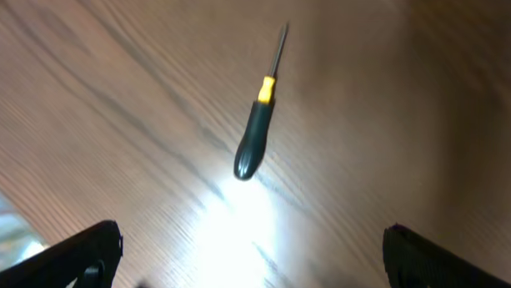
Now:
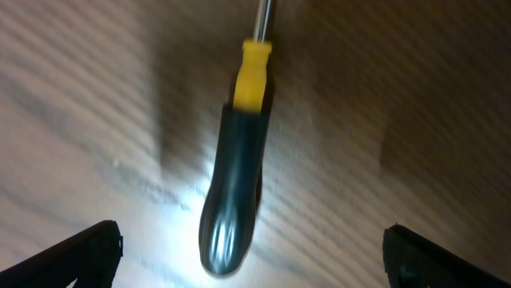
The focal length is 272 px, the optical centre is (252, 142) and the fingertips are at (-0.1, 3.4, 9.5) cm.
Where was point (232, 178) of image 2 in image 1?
[253, 130]
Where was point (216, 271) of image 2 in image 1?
[241, 176]
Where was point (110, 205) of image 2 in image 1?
[195, 147]
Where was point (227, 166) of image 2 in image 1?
[251, 125]
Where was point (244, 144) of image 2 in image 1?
[260, 115]
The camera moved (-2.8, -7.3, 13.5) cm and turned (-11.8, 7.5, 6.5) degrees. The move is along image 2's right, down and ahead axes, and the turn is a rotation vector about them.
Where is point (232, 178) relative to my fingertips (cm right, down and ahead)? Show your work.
In image 1: (253, 130)
Lens distortion: small
With the camera's turn undone = (253, 130) rotated by (11.8, -7.5, -6.5) degrees = (212, 74)
Disparity in y = 74 - 178 = -104 px
Pixels from centre = 74 - 142 = -68 px
Depth = (focal length * move down - pixels from centre * move ahead) / disparity = (272 * (-7.3) - (-68) * 13.5) / (-104) = (-1985.6 - (-918)) / (-104) = -1067.6 / (-104) = 10.3 cm
Right of the camera = (x - centre x) * depth / focal length = (232 - 252) * 10.3 / 272 = -0.8 cm
Down from the camera = (y - centre y) * depth / focal length = (178 - 142) * 10.3 / 272 = 1.4 cm
From the fingertips = (right, down, depth) - fingertips = (-0.8, 1.4, 10.3) - (-0.1, 3.4, 9.5) = (-0.7, -2.0, 0.8) cm
Would closing now pinch that exact spot? no
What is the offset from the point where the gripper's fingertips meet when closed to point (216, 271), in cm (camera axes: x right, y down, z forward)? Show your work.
In image 1: (241, 176)
Lens distortion: small
With the camera's turn undone = (241, 176) rotated by (11.8, -7.5, -6.5) degrees = (206, 123)
Disparity in y = 123 - 271 = -148 px
Pixels from centre = 123 - 142 = -19 px
Depth = (focal length * move down - pixels from centre * move ahead) / disparity = (272 * (-7.3) - (-19) * 13.5) / (-148) = (-1985.6 - (-256.5)) / (-148) = -1729.1 / (-148) = 11.7 cm
Right of the camera = (x - centre x) * depth / focal length = (216 - 252) * 11.7 / 272 = -1.5 cm
Down from the camera = (y - centre y) * depth / focal length = (271 - 142) * 11.7 / 272 = 5.5 cm
From the fingertips = (right, down, depth) - fingertips = (-1.5, 5.5, 11.7) - (-0.1, 3.4, 9.5) = (-1.4, 2.1, 2.2) cm
Would closing now pinch that exact spot? no
